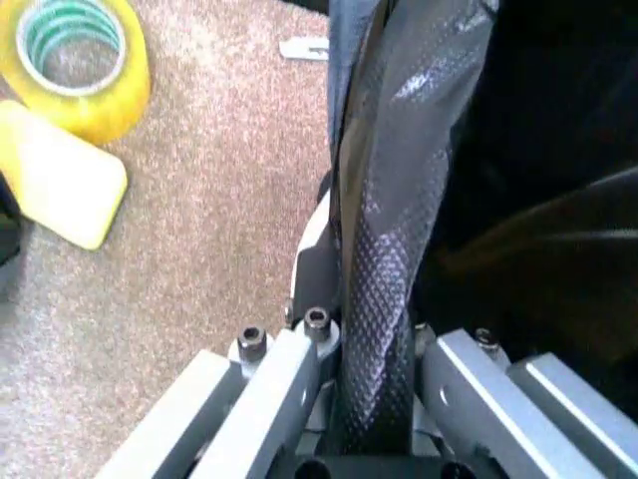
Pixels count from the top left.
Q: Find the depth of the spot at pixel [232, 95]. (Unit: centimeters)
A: 39.4 centimetres from the camera.
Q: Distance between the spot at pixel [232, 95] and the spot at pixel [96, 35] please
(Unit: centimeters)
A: That's roughly 14.8 centimetres.
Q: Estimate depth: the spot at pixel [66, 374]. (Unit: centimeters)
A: Maybe 29.1 centimetres.
